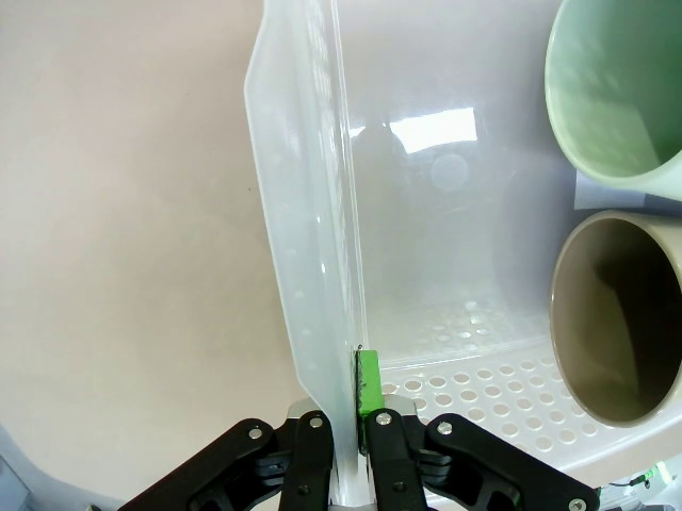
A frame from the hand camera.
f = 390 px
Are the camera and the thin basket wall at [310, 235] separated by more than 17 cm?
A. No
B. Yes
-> A.
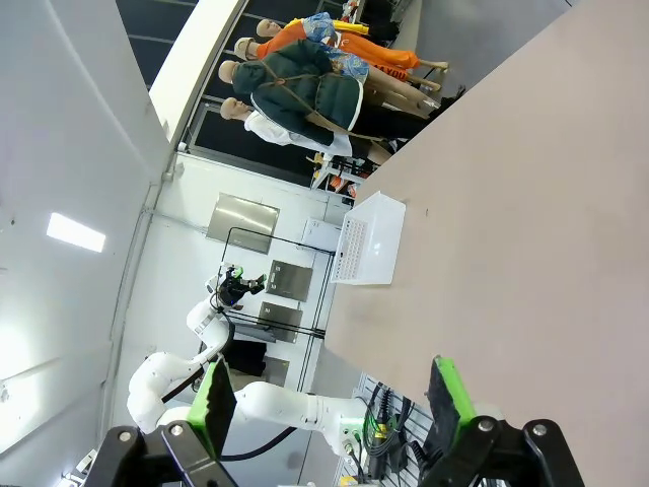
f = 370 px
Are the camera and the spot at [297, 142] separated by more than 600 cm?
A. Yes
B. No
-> B.
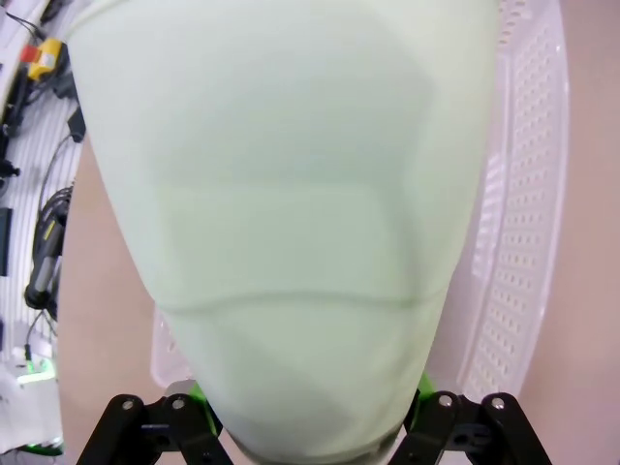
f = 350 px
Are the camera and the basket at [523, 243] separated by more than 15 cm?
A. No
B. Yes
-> B.
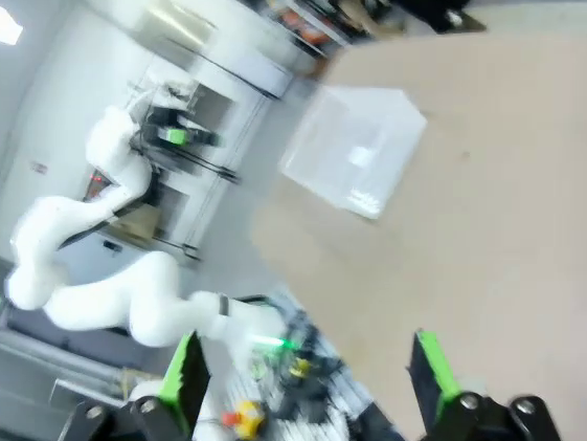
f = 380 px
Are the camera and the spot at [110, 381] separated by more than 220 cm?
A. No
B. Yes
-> B.
